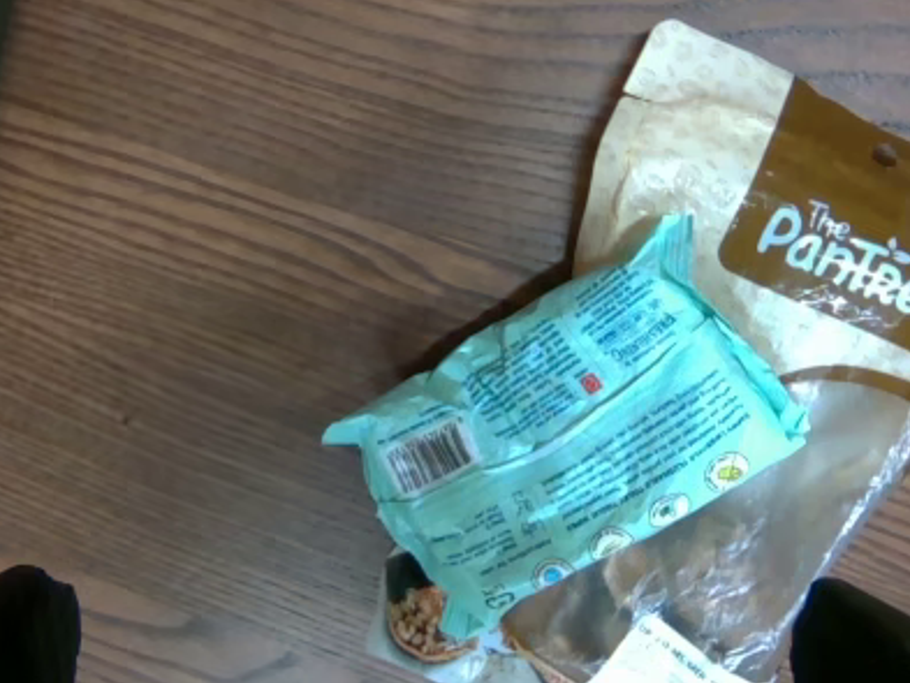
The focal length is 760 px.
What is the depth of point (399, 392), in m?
0.23
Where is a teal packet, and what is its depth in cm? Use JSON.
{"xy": [605, 410], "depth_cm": 21.4}
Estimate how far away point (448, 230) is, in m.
0.25
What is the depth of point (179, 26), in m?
0.25
